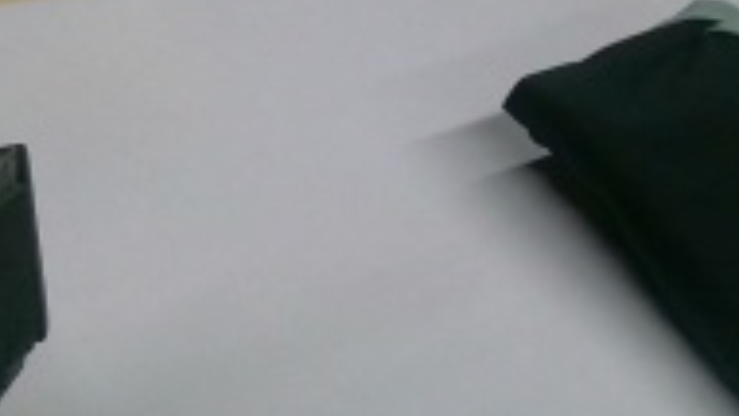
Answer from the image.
Identify whichever of the point at (643,301) and the point at (141,367) lies farther from the camera.

the point at (643,301)

In terms of distance to the camera, which is greater: the point at (562,122) or the point at (134,29)?

the point at (134,29)

Depth of the point at (484,169) from the viewer? Roughly is fine. Don't use digits.

three hundred forty-seven millimetres

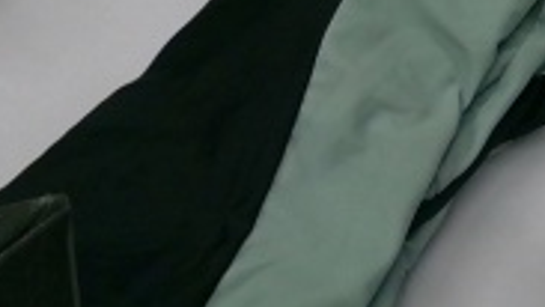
Identify whichever of the point at (4,150) and the point at (281,4) lies farther from the camera.

the point at (4,150)

Depth of the point at (531,99) from the viewer? Roughly is fine. Don't use digits.

two hundred thirty-four millimetres

